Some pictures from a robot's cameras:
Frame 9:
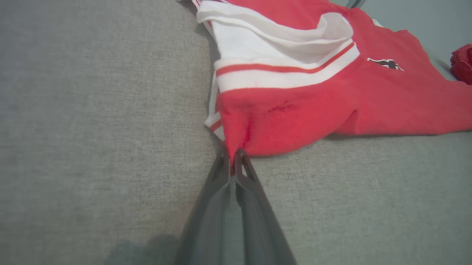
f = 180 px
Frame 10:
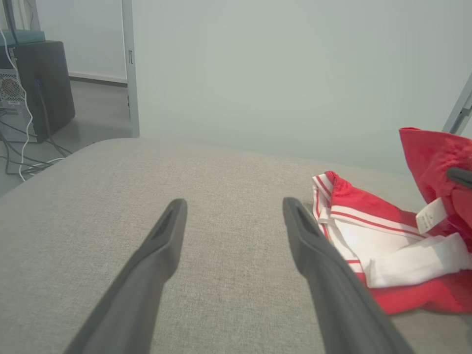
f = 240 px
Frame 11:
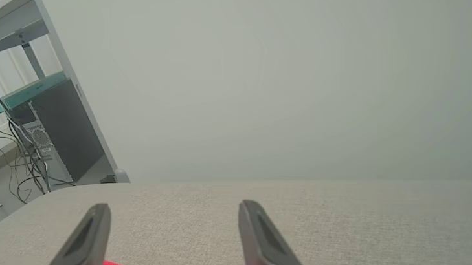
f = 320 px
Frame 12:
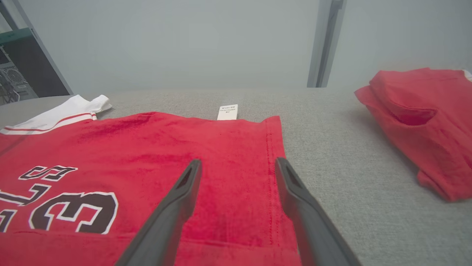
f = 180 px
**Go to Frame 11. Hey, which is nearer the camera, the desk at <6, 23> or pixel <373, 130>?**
Pretty sure it's pixel <373, 130>.

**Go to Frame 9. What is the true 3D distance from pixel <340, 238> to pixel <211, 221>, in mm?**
Looks like 95 millimetres.

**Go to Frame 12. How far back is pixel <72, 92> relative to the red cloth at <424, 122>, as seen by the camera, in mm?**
Around 577 millimetres, I think.

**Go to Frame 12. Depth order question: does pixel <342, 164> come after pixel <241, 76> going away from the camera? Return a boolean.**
false

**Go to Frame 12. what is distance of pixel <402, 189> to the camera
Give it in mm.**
Roughly 153 millimetres.

